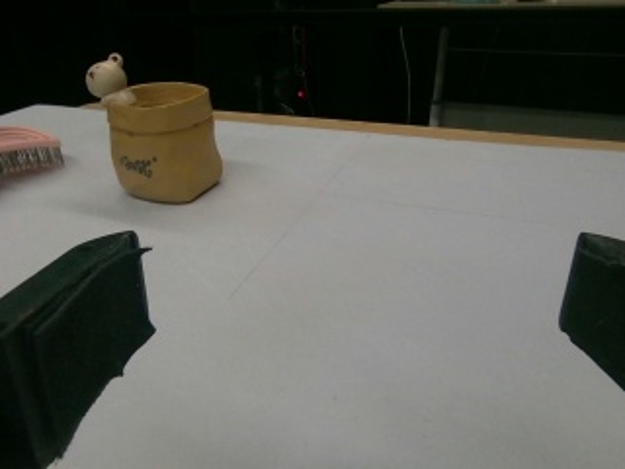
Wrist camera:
> Which is farther away in this picture, the spot at x=622, y=170 or the spot at x=309, y=286?
the spot at x=622, y=170
> Between the spot at x=485, y=327 and the spot at x=522, y=260, how much farther out is the latter? Answer in centimeters.
4 cm
> I want to know how far the spot at x=622, y=170 is from the spot at x=241, y=276. Answer in centimeters.
32 cm
> Looking at this photo, what's the depth of the spot at x=233, y=204? Answer in centimeters.
33 cm
> Which one is deeper in the image, the spot at x=69, y=92 or the spot at x=241, y=276?
the spot at x=69, y=92
> Work out how far the spot at x=522, y=260 is from the spot at x=233, y=204. Answer in centimeters.
20 cm
